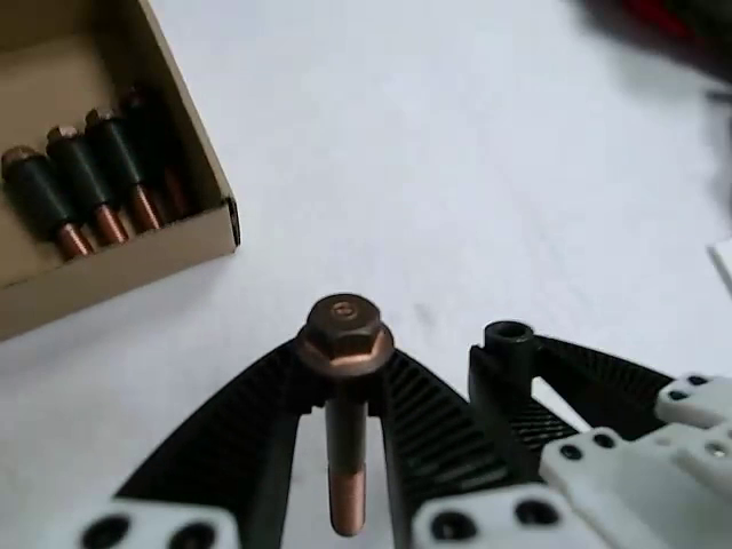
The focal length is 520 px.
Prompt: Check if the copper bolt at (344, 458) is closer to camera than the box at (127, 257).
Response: yep

